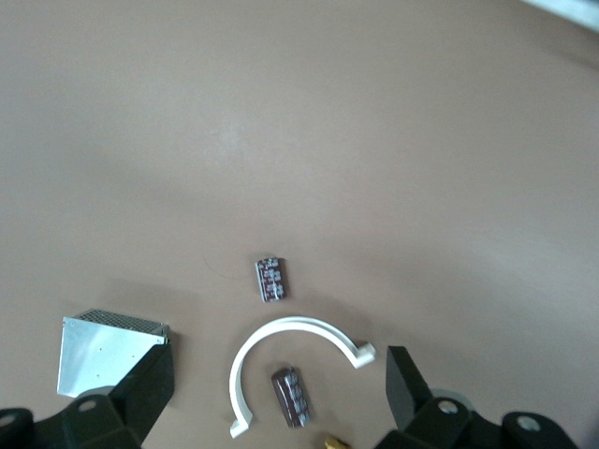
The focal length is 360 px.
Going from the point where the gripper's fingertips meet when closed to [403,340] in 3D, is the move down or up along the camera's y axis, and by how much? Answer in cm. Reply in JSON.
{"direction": "down", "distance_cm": 6.8}

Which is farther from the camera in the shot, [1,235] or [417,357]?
[1,235]

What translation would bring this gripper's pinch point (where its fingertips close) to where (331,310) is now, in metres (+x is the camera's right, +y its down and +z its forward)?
(0.045, 0.035, 0.266)

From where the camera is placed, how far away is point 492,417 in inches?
16.41

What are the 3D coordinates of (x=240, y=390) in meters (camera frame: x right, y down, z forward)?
(-0.077, 0.199, 0.444)

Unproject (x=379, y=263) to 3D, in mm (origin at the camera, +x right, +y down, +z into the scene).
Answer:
(89, 40, 420)

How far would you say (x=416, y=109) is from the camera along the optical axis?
40.4cm

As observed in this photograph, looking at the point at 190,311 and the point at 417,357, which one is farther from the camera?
the point at 190,311

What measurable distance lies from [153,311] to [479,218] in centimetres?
40.7

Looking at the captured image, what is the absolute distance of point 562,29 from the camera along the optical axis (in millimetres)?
381

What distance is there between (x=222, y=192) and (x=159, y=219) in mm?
87

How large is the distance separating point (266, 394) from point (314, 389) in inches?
2.41

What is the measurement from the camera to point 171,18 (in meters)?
0.429

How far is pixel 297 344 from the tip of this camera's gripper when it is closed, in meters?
0.285

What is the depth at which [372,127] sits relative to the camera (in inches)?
16.17

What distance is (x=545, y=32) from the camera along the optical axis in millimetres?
383

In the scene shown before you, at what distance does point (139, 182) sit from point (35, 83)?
18.6 cm

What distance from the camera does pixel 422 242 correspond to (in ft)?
1.355

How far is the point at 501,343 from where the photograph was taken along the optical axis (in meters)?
0.410

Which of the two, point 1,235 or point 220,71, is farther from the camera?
point 1,235

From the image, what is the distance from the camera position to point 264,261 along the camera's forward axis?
41.3 centimetres

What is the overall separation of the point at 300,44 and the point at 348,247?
24.0 centimetres

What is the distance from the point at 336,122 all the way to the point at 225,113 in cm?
13.2

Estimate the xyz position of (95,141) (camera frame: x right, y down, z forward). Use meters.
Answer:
(-0.258, -0.109, 0.450)

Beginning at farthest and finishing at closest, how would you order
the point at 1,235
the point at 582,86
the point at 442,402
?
the point at 1,235 > the point at 582,86 > the point at 442,402

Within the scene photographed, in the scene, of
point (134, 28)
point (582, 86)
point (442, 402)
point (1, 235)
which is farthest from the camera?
point (1, 235)

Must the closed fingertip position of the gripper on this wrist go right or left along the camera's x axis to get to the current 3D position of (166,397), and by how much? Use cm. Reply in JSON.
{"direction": "left", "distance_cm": 4.5}
